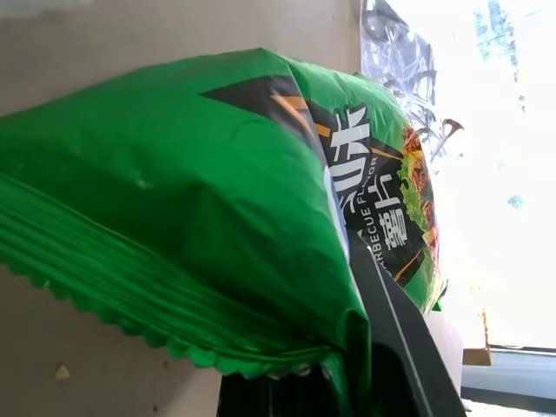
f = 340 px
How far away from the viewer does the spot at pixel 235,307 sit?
62 mm.

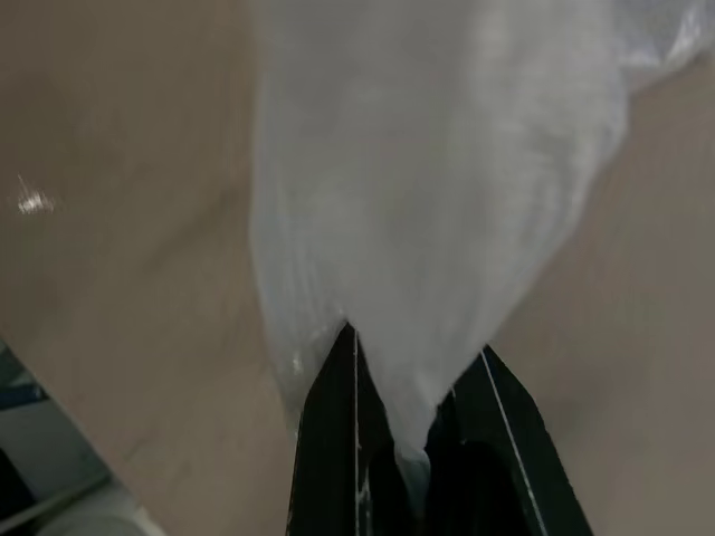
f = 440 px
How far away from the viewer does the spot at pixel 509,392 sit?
68 mm.

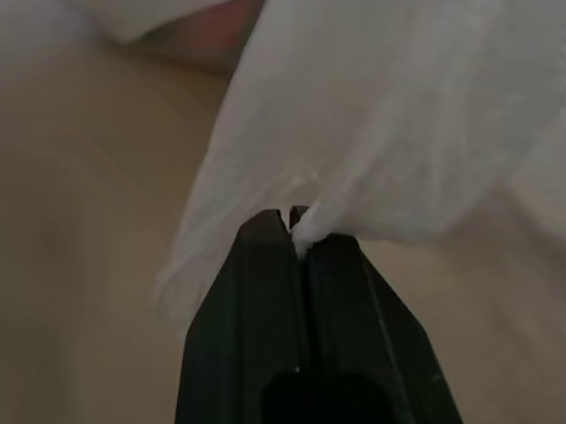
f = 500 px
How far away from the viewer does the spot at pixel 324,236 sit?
78 mm.

